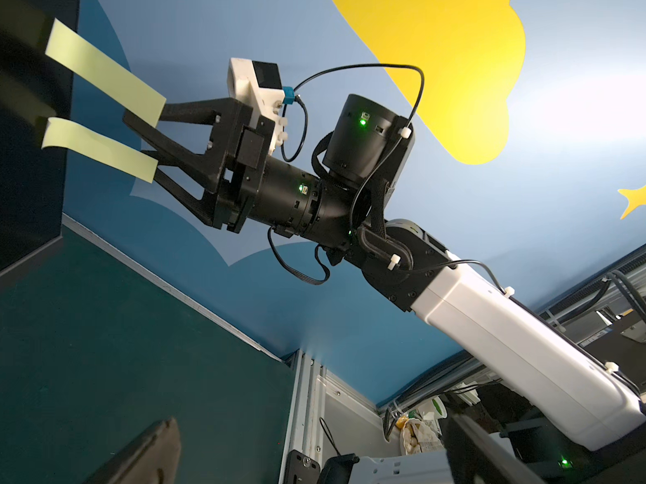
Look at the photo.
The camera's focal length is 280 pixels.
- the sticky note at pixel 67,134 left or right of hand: Left.
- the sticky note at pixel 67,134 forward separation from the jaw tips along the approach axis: 13.7 cm.
